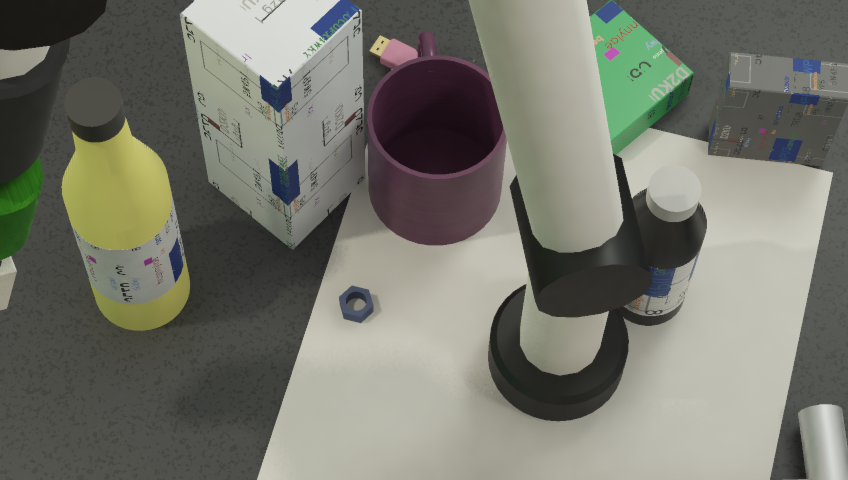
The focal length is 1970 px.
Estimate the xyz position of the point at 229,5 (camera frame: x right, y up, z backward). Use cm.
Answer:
(-10.8, 13.0, -109.3)

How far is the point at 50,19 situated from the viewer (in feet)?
2.37

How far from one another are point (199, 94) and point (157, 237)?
93 mm

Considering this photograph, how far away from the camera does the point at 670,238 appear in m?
1.13

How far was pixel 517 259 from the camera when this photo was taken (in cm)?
125.0

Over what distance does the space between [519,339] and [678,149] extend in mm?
189

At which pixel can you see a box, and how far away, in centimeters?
[279, 105], 108.6 centimeters

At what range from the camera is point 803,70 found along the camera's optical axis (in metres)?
1.21

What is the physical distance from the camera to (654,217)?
1128 mm

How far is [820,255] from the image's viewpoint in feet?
4.12

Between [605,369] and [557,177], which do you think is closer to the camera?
[557,177]

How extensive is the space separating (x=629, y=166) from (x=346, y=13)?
0.27 m

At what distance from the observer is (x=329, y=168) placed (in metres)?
1.21

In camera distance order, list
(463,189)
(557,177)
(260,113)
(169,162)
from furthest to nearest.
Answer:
1. (169,162)
2. (463,189)
3. (260,113)
4. (557,177)

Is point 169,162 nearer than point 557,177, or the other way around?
point 557,177

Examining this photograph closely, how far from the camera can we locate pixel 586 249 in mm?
1023

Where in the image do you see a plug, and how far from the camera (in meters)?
(392, 52), 1.305 meters

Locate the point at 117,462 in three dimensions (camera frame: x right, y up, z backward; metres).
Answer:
(-0.184, -0.134, -1.187)

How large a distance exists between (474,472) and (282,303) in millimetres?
163
